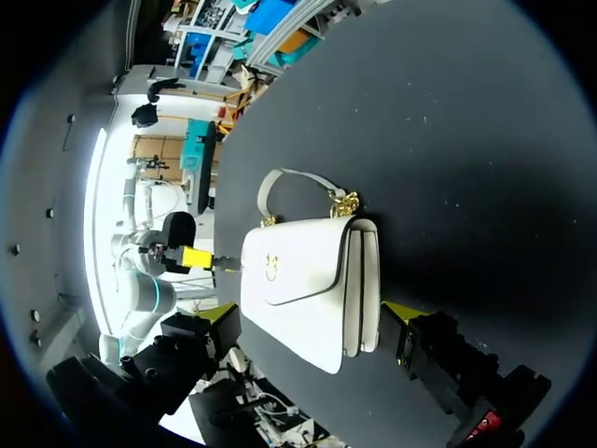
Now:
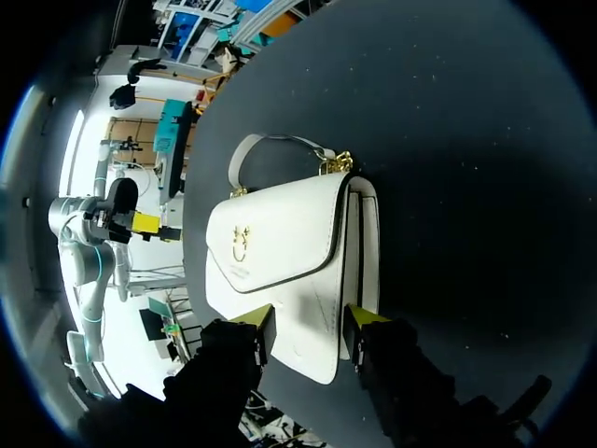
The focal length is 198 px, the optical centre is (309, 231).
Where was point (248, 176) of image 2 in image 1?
[275, 204]
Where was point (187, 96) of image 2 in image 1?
[209, 114]
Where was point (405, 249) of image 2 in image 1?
[400, 272]
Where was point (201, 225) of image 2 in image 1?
[233, 245]
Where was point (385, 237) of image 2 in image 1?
[385, 262]
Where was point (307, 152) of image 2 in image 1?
[323, 190]
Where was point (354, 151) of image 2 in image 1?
[361, 190]
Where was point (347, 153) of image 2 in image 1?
[354, 193]
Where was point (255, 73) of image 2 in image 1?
[273, 103]
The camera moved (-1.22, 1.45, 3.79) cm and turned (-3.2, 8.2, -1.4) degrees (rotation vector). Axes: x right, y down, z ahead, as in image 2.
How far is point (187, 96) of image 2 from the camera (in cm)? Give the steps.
In image 1: (209, 114)
Lens distortion: too large to triangulate
Depth ≈ 231.2 cm
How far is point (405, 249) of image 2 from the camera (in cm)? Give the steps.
In image 1: (400, 272)
Lens distortion: too large to triangulate
Depth ≈ 12.2 cm
